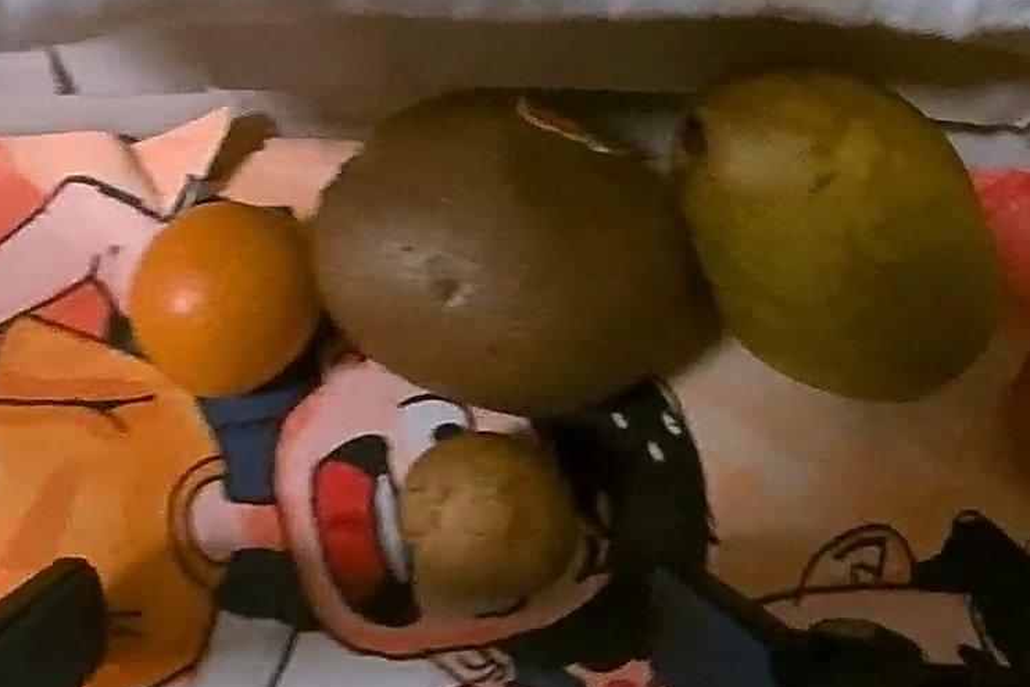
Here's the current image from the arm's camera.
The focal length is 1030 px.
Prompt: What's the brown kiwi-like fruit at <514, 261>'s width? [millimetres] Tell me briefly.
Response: About 61 millimeters.

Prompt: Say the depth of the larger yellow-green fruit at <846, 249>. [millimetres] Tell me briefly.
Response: 152 millimeters from the camera.

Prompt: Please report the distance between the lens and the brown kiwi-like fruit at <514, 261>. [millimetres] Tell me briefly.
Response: 158 millimeters.

